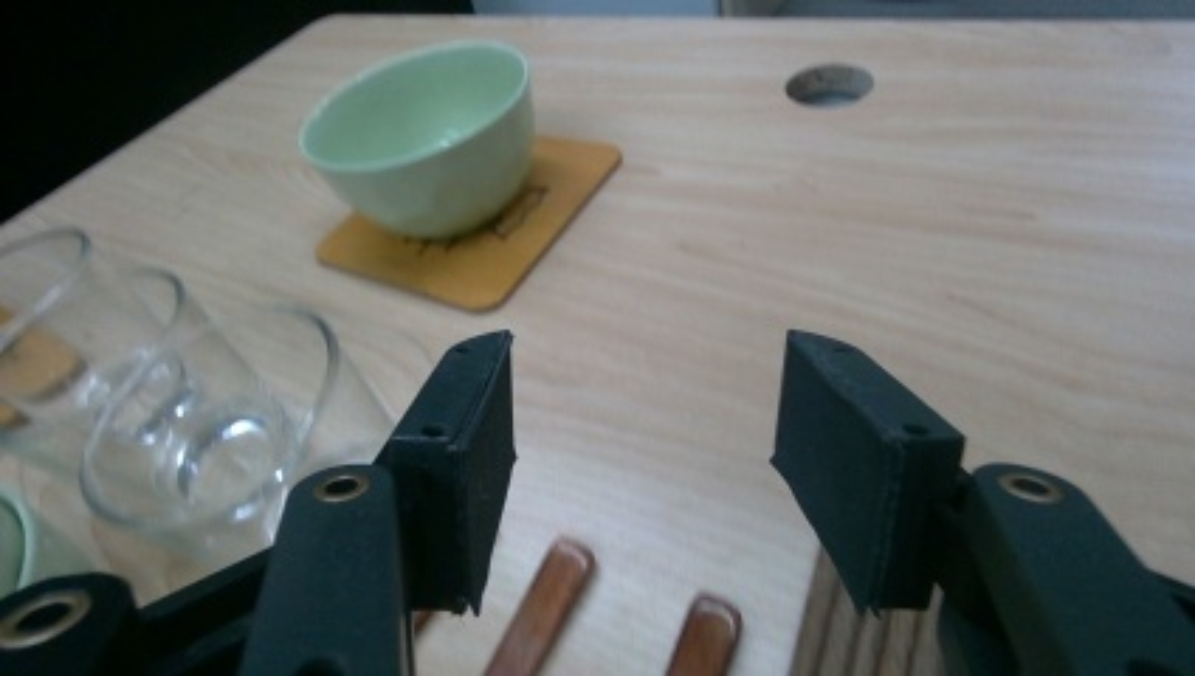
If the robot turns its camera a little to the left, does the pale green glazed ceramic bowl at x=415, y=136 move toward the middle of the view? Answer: yes
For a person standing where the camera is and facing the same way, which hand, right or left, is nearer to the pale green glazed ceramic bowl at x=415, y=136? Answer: left
